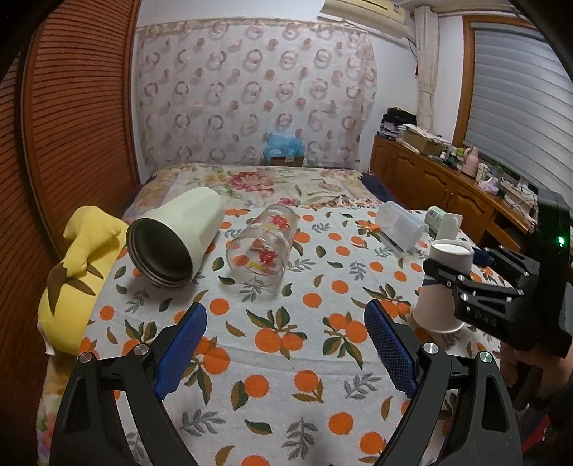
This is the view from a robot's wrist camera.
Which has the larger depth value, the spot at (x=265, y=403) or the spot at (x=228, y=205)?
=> spot at (x=228, y=205)
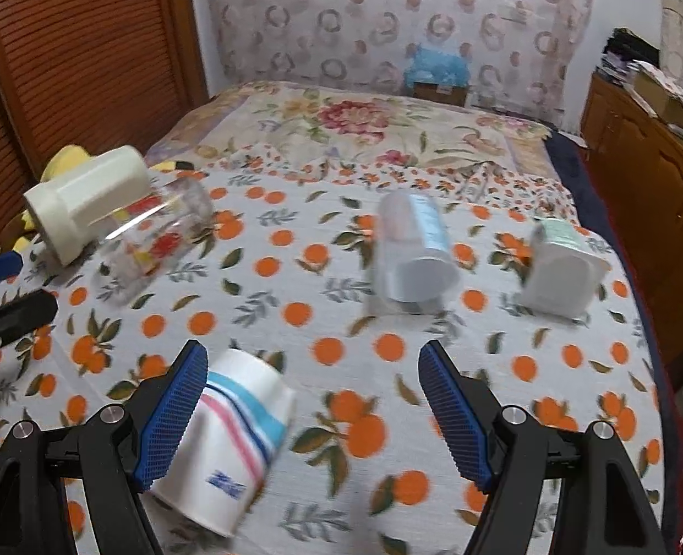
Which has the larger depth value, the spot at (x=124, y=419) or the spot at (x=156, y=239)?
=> spot at (x=156, y=239)
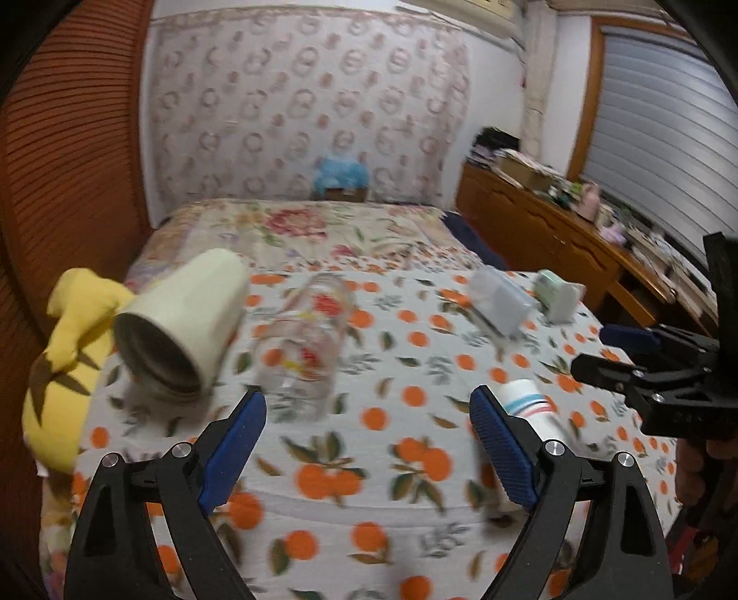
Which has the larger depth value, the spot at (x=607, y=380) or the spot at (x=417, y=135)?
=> spot at (x=417, y=135)
